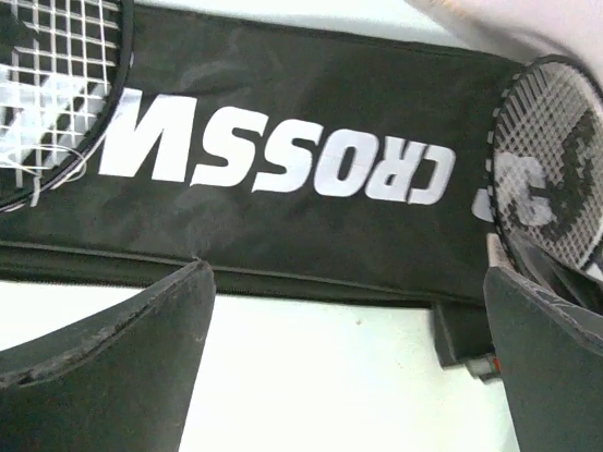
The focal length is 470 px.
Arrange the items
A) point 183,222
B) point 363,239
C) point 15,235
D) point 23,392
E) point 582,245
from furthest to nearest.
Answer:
point 582,245 > point 363,239 > point 183,222 > point 15,235 > point 23,392

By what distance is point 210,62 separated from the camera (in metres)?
0.272

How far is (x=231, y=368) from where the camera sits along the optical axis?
30.8 centimetres

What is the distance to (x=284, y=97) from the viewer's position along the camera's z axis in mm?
294

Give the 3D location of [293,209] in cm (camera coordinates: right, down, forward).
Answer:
(-0.4, -1.1, 30.4)

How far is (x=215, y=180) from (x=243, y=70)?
6.8 centimetres

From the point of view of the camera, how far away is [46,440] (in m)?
0.074

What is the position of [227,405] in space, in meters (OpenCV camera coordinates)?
(-0.047, 0.116, 0.310)

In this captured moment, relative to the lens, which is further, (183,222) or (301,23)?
(301,23)

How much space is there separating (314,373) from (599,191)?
360 mm

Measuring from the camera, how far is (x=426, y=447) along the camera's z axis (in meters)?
0.410

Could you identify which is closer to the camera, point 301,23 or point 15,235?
point 15,235

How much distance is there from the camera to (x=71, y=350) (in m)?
0.087

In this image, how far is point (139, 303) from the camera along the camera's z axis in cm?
11.3

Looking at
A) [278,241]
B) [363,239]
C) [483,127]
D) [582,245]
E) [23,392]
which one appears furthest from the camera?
[582,245]

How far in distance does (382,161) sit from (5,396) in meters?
0.304

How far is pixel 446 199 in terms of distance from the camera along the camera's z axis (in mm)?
381

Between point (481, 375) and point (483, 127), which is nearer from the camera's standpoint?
point (481, 375)

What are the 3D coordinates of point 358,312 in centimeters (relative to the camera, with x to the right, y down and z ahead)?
(4.3, 6.5, 35.2)

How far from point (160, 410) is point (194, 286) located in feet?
0.114

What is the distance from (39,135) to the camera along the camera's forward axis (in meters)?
0.237

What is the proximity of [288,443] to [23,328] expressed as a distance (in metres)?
0.187

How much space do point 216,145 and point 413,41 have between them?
175mm
